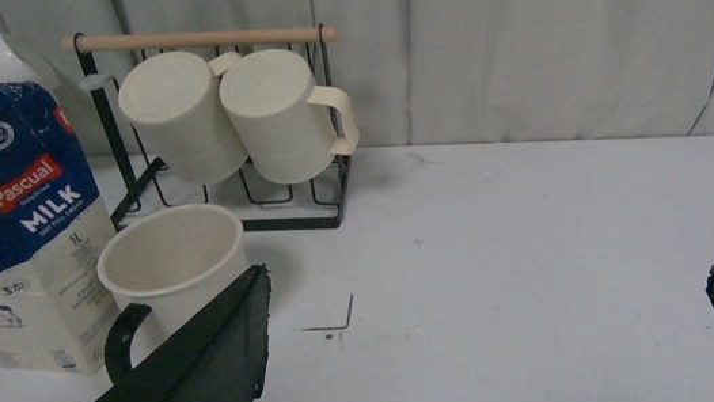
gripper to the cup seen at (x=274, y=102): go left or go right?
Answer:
Left, I think.
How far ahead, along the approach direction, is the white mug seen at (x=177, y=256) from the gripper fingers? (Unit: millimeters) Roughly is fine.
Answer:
The white mug seen at (x=177, y=256): 240mm.
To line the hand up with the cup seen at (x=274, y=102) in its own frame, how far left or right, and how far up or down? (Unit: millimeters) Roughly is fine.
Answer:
To center the cup seen at (x=274, y=102) on the tool axis, the gripper moves 126mm to the left and 113mm down.
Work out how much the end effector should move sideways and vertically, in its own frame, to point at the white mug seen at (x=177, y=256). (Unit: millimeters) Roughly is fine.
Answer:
The in-plane displacement from the gripper axis to the white mug seen at (x=177, y=256) amounts to 199mm to the left and 211mm down.
